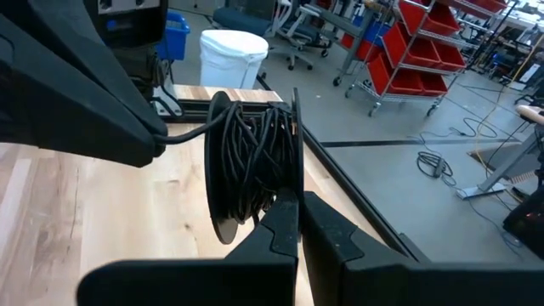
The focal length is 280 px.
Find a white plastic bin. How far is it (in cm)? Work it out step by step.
Pixel: (233, 49)
Endpoints: (201, 59), (263, 59)
Size in pixels = 263 - 201 = 62 px
True size ≈ 38.3 cm
Distance from the camera = focal length · true size / size in pixels = 280 · 38.3 / 62 = 173.0 cm
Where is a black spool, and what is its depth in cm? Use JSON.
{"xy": [225, 223], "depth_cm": 12.4}
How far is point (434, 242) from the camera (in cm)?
172.3
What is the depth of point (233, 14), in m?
2.578
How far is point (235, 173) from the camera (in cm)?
12.0
